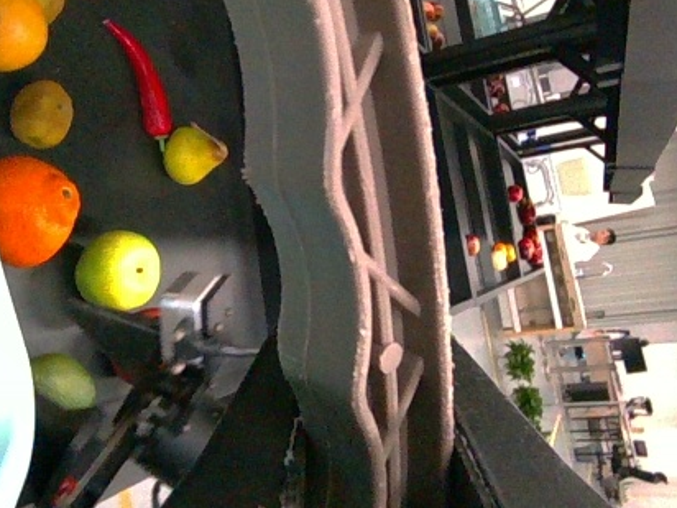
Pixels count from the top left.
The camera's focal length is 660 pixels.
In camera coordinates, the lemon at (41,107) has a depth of 60 centimeters.
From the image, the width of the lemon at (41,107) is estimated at 6 centimeters.
